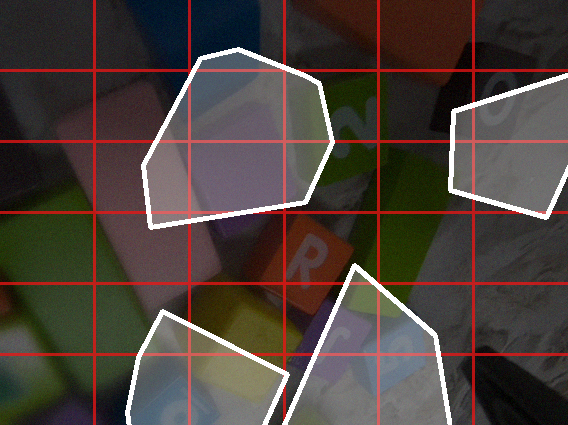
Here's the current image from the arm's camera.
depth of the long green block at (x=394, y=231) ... 18 centimeters
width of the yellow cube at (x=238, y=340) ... 4 centimeters
